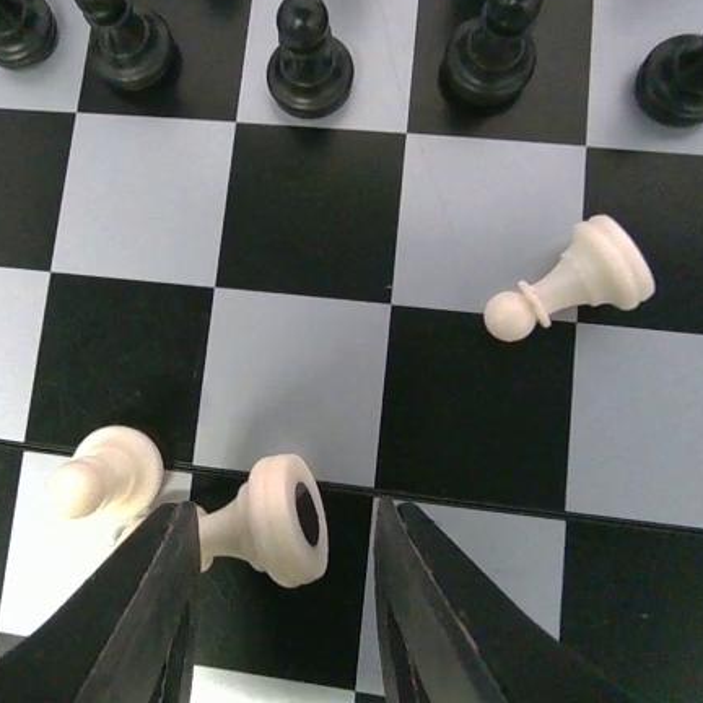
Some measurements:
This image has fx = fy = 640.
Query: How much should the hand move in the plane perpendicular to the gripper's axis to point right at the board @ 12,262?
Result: left: 5.2 centimetres and up: 2.9 centimetres
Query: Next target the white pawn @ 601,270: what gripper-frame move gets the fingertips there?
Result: right: 4.8 centimetres, up: 3.6 centimetres and forward: 1.9 centimetres
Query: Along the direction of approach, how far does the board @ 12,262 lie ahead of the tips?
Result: 4.0 centimetres
